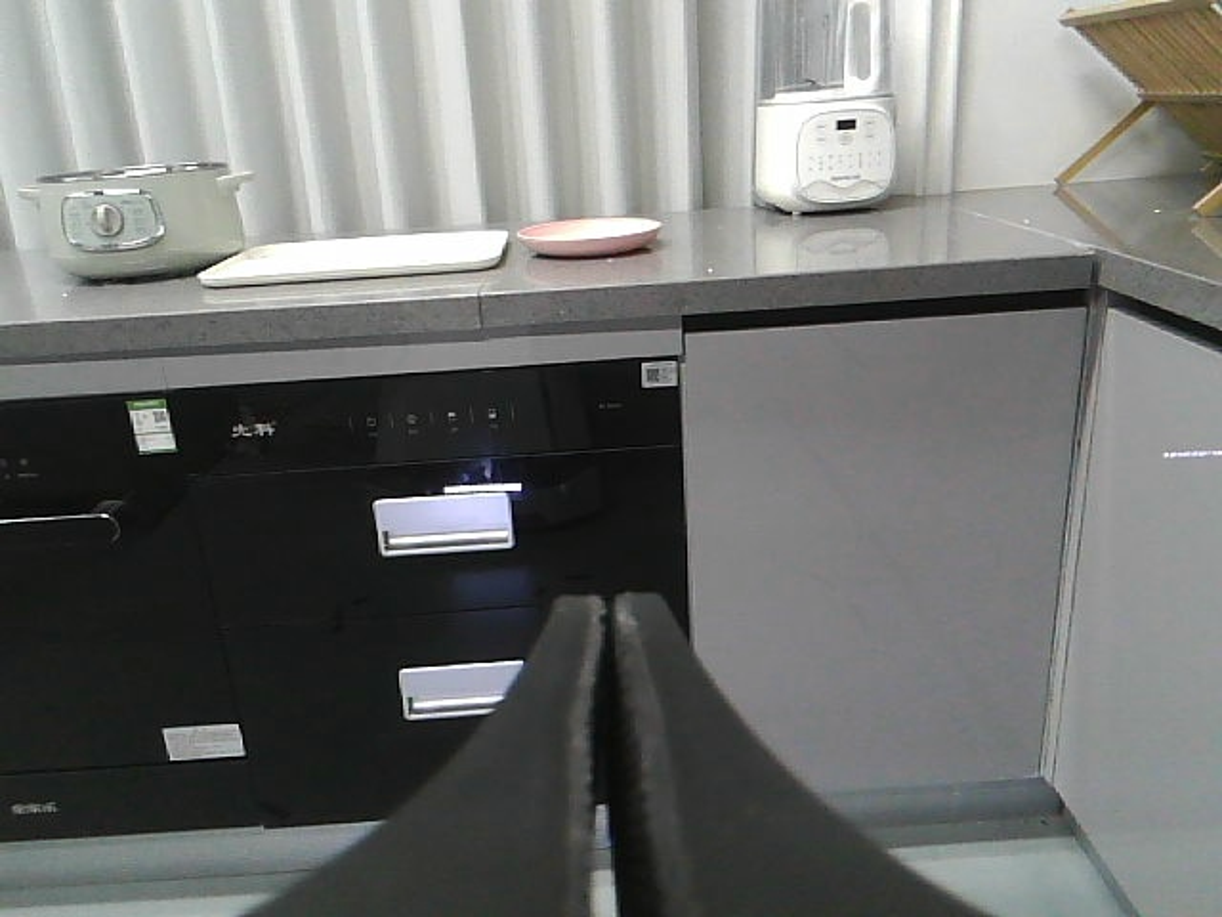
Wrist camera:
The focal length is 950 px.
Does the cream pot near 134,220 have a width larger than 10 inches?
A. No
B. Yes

A

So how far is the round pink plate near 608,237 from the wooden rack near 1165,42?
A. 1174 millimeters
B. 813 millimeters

B

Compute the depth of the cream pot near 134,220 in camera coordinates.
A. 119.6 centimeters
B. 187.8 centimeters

A

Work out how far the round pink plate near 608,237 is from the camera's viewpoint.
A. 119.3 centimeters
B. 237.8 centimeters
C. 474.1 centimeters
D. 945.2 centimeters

A

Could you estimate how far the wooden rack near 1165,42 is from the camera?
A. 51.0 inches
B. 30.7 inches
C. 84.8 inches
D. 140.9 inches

A

